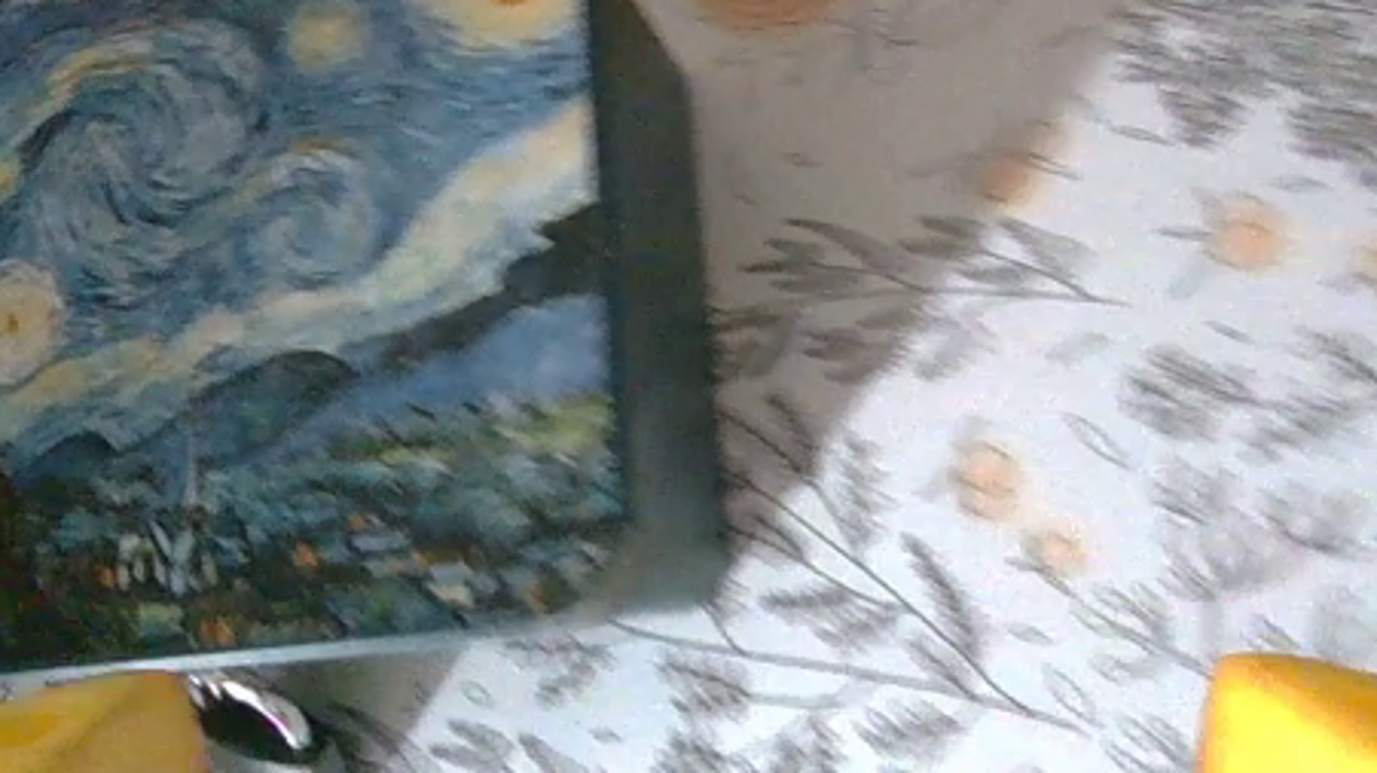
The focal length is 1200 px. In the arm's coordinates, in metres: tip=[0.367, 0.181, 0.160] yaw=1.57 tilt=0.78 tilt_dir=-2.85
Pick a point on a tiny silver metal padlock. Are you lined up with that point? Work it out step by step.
Tiny silver metal padlock: pixel (270, 725)
Spot straight below the gripper: (908, 675)
Offset right in the image ≈ -0.119 m
Offset up in the image ≈ -0.007 m
Image right, in the arm's axes = (cos(yaw), sin(yaw)) = (cos(1.57), sin(1.57)) = (0.001, 1.000)
Image up, in the arm's axes = (-sin(yaw), cos(yaw)) = (-1.000, 0.001)
Move = offset right × image right + offset up × image up = -0.119 × (0.001, 1.000) + (-0.007) × (-1.000, 0.001) = (0.007, -0.119) m
Goal = tip + move = (0.367, 0.181) + (0.007, -0.119) = (0.374, 0.062) m
Length of the move = √(0.007² + (-0.119)²) = 0.119 m
Lined up (within 0.02 m)? 0.119 ≥ 0.02, so no
